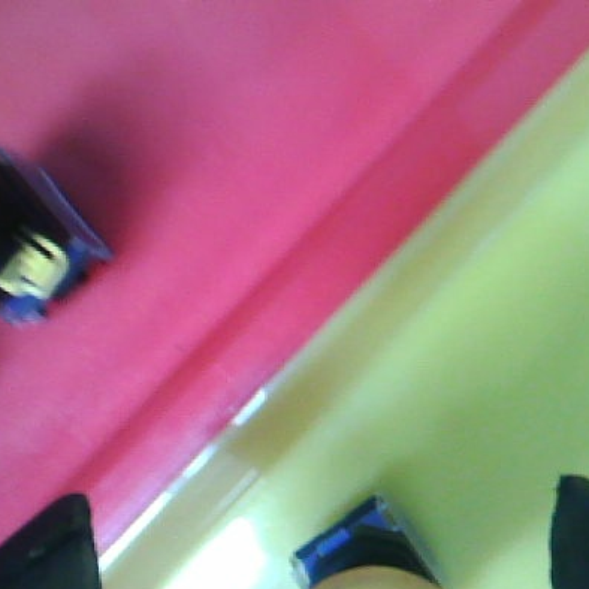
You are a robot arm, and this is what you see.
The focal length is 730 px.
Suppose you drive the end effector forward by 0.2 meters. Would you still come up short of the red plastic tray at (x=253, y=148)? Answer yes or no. no
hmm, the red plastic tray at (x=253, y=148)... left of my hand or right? Should be left.
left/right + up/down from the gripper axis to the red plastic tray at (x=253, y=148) It's 0.022 meters to the left and 0.049 meters up.
